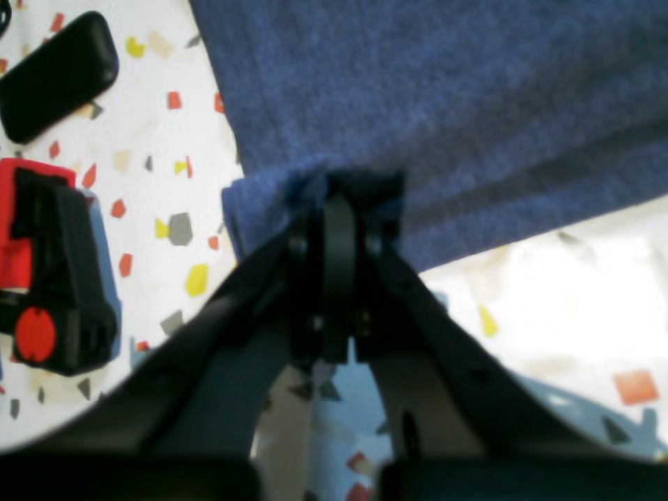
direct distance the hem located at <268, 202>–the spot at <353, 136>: 3.7 cm
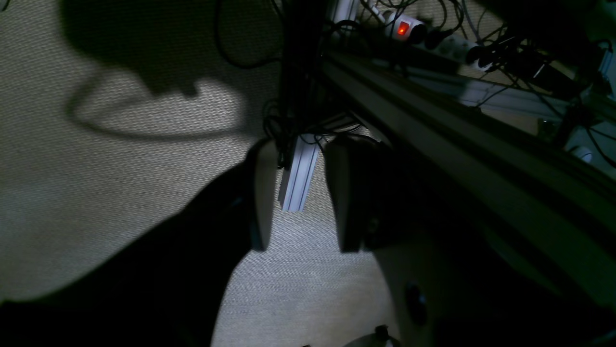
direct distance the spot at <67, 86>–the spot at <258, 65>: 36.7 cm
